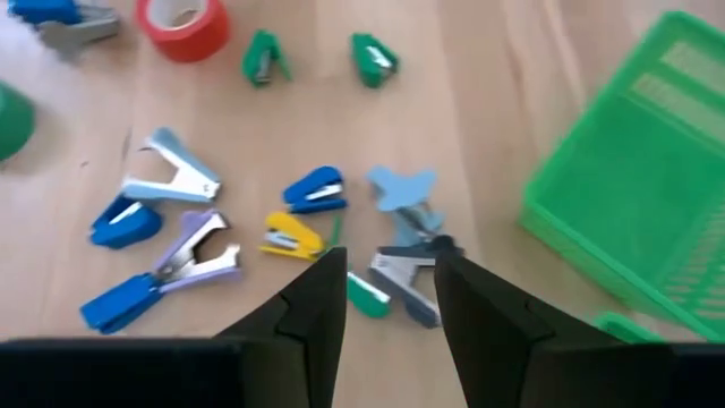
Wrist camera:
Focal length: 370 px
**Which way, rightward or leftward in the camera's view, must the yellow stapler at (x=292, y=240) be slid to knock into the light-blue remover at (x=403, y=188)?
A: leftward
B: rightward**
B

**If the image were rotated 180 degrees in its own plane, which side of the yellow stapler at (x=292, y=240) would the light-blue remover at (x=403, y=188) be on, left or right?
A: right
B: left**
B

